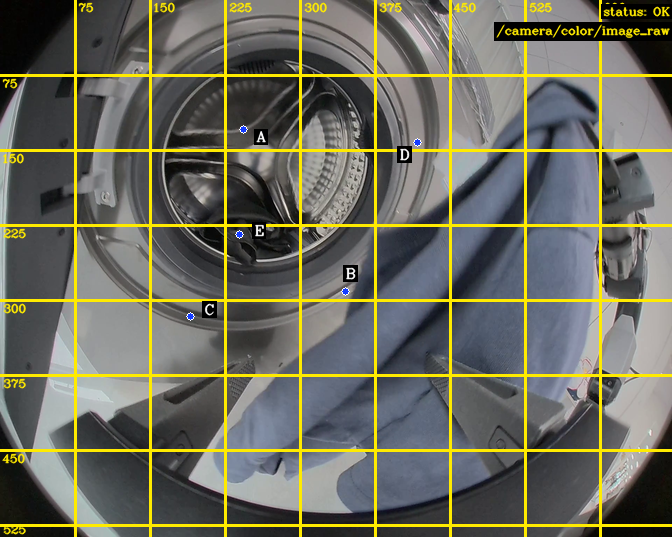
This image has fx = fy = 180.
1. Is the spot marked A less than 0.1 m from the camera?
No.
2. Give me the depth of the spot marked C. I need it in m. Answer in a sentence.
Its depth is about 0.204 m.
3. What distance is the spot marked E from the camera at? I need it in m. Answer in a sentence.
It's 0.281 m away.
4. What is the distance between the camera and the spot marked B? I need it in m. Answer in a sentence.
I'd estimate 0.345 m.
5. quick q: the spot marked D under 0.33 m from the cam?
Yes.
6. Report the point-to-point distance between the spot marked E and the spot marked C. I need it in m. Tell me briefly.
Close to 0.150 m.
